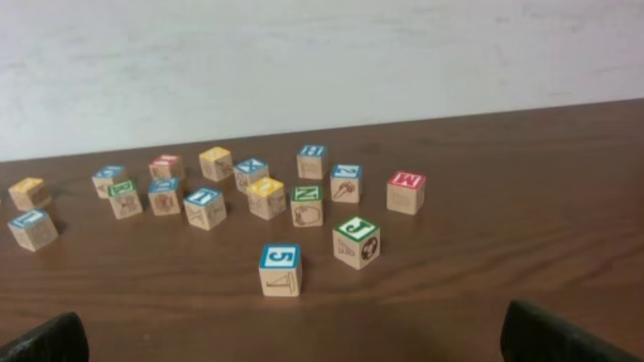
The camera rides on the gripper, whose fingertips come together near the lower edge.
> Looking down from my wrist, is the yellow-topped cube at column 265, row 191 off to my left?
Yep
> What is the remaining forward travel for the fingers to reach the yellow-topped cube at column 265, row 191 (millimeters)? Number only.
315
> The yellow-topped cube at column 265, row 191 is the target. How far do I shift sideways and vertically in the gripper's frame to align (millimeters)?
left by 22, down by 100
